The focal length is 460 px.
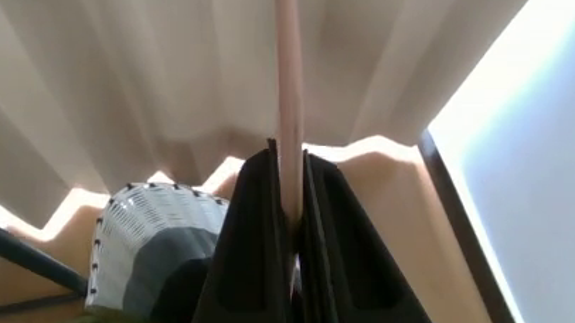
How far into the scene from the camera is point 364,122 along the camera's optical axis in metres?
1.109

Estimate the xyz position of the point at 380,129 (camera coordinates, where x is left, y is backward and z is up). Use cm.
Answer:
(-22.2, -113.6, 7.5)

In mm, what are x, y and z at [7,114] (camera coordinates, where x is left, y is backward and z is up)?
(432, -682, 74)

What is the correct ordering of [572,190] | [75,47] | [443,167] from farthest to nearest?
[443,167] → [572,190] → [75,47]

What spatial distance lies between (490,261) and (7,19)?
1.005 m

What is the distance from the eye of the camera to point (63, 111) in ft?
2.411

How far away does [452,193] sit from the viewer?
1.106m

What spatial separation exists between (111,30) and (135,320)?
15.41 inches

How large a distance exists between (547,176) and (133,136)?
0.754m

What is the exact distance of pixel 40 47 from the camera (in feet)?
1.923

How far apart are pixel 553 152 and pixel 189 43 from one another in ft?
2.050

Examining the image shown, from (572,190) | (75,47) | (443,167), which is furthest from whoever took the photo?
(443,167)

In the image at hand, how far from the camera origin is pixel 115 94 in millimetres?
744

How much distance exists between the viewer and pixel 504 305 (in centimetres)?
101.0

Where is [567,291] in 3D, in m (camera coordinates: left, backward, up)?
(-0.497, -0.837, -0.232)

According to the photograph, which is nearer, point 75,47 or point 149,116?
point 75,47

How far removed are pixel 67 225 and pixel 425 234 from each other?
0.815m

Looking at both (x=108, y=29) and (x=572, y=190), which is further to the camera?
(x=572, y=190)

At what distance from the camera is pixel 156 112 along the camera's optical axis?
0.825 metres

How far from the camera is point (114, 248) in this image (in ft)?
2.161

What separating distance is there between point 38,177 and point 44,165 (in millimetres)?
47

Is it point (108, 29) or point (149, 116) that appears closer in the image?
point (108, 29)

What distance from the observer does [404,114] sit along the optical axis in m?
1.066
